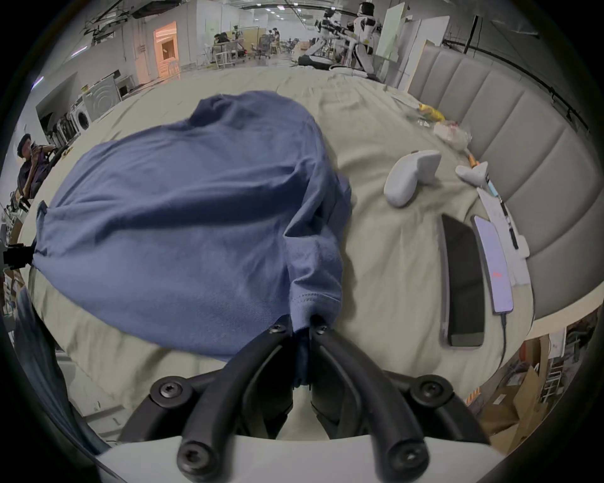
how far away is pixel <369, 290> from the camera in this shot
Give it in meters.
0.137 meters
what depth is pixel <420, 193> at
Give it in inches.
8.0 inches
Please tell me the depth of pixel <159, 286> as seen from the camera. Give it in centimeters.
11.2 centimeters
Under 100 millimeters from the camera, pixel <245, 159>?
no
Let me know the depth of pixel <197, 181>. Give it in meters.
0.157 meters
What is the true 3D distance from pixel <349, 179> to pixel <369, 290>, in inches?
4.9 inches
